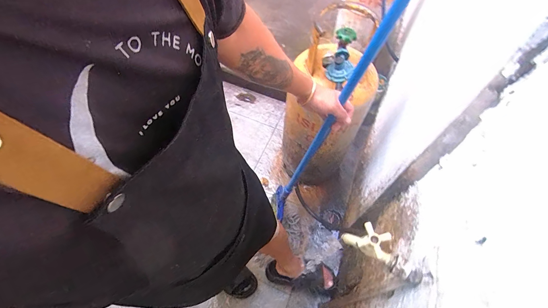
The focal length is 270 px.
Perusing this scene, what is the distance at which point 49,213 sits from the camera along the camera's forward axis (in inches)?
6.23

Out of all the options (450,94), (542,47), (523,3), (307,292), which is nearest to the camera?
(542,47)

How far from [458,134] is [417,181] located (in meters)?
0.168

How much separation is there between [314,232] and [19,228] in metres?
1.215

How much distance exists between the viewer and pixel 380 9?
3.914 feet

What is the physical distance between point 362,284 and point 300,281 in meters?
0.377

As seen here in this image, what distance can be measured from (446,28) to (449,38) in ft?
0.202

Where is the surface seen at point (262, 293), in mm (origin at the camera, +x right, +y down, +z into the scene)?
(-45, 588, 1119)

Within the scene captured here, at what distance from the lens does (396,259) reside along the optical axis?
46.2 centimetres

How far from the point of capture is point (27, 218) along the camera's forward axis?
0.149 metres

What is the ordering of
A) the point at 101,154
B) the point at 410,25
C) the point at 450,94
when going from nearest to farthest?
the point at 101,154 < the point at 450,94 < the point at 410,25

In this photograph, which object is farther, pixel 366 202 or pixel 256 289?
pixel 256 289

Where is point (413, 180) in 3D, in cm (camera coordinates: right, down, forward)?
(34.3, 6.4, 65.6)

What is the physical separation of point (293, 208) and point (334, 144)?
422mm

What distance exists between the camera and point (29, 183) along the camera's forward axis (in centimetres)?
14.6

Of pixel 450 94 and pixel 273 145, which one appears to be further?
pixel 273 145

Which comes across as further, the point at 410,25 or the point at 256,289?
the point at 410,25

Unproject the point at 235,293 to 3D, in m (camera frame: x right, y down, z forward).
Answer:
(-0.163, 0.592, 1.123)

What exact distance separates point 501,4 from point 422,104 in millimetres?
348

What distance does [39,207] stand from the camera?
15.3 cm

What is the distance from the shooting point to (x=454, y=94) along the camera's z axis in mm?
685

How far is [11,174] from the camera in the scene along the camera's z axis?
13.8 cm

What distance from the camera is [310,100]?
60.4 centimetres
